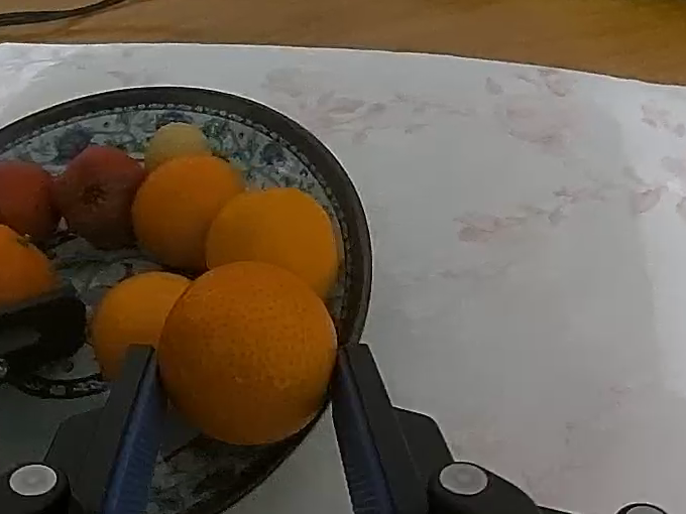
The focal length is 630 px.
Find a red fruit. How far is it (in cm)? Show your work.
Location: (97, 187)
Edges: (88, 240), (105, 146)
Size in pixels = √((105 − 88)² + (240 − 146)²) = 96 px
True size ≈ 2.9 cm
Distance from the camera = focal length × true size ÷ size in pixels = 630 × 2.9 ÷ 96 = 19.0 cm
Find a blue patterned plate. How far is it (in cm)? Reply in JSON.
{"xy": [203, 475], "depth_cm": 13.2}
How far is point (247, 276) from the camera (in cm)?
11.5
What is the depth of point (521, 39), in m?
0.262
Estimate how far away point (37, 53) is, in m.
0.320
